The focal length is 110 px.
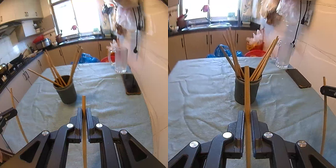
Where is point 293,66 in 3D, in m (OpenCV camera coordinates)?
(0.337, -0.142, 0.827)

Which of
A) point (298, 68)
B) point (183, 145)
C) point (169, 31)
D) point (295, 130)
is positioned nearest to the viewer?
point (183, 145)

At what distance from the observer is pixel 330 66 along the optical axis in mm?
489

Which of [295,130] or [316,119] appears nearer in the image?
[295,130]

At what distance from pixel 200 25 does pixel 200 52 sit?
600 millimetres

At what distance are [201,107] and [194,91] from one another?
8.9 cm

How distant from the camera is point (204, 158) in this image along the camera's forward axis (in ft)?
0.200

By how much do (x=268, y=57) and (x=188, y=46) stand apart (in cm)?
141.7

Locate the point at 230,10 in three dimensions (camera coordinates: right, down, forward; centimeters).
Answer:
(-39.0, -137.4, 164.0)

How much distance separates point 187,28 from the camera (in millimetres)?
1280

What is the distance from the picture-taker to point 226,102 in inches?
13.82

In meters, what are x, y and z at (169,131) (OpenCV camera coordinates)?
(-0.233, 0.135, 0.220)

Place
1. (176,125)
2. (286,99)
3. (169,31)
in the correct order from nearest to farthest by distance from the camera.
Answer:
(176,125), (286,99), (169,31)

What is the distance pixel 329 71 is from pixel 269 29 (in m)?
0.892

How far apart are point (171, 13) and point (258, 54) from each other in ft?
5.829

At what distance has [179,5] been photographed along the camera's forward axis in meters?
1.221

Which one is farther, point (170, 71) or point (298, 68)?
point (170, 71)

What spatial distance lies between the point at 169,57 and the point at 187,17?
0.754m

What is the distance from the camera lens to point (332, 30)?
0.416 meters

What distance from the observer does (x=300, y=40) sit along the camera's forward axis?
2.307 feet

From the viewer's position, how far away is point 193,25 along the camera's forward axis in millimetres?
1500

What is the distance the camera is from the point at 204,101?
342mm

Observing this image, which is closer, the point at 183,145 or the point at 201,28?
the point at 183,145
